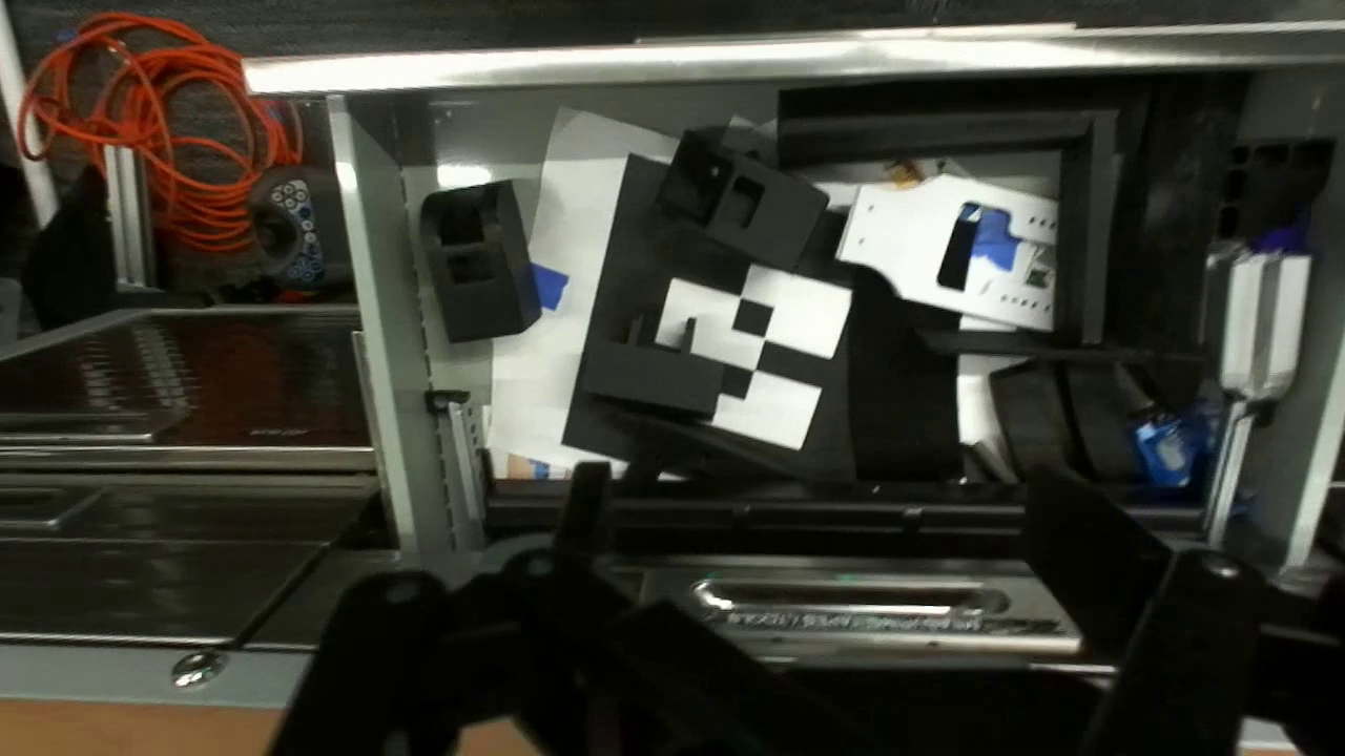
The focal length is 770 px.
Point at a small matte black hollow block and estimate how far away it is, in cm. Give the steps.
Pixel: (474, 239)
Edge pixels: (462, 188), (495, 336)
Span in the image = √((495 - 462)² + (336 - 188)²) = 152 px
Actual span ≈ 8.4 cm
Depth = focal length × actual span / span in the image = 770 × 8.4 / 152 = 42.6 cm
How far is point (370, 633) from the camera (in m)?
0.098
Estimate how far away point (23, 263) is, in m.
1.209
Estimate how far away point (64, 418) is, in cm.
60.5
